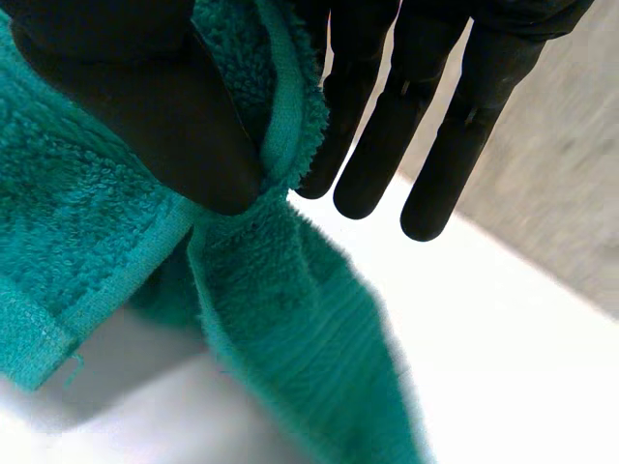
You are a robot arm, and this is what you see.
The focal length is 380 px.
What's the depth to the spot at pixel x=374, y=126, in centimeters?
Approximately 13.7 centimetres.
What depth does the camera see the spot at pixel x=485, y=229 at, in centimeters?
It's 54.8 centimetres away.
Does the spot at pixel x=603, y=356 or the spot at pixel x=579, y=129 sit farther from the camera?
Probably the spot at pixel x=579, y=129.
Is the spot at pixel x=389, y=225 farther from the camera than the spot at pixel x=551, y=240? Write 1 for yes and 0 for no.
0
